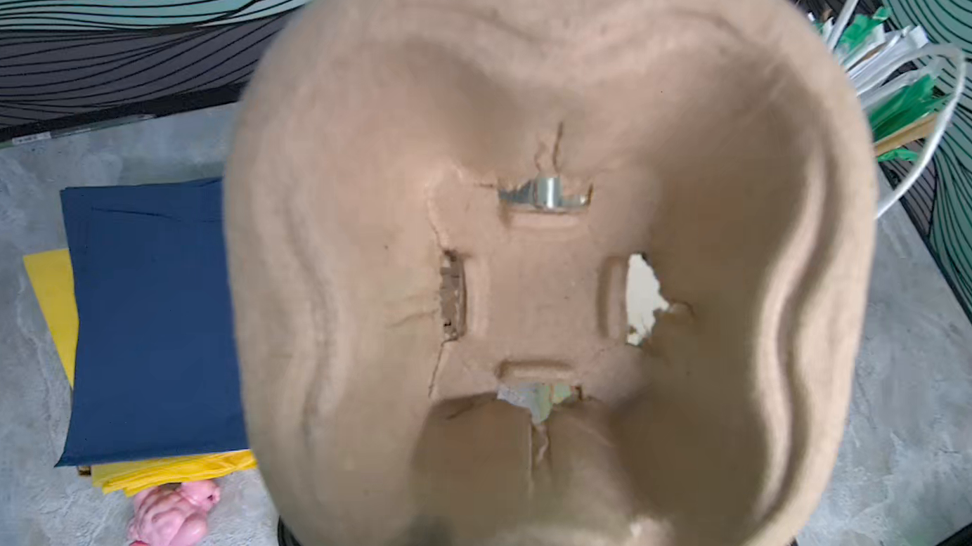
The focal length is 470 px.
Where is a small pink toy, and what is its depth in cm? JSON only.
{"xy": [168, 524], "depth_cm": 37.4}
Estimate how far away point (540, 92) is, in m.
0.073
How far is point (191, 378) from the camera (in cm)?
38.5
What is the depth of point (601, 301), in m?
0.103
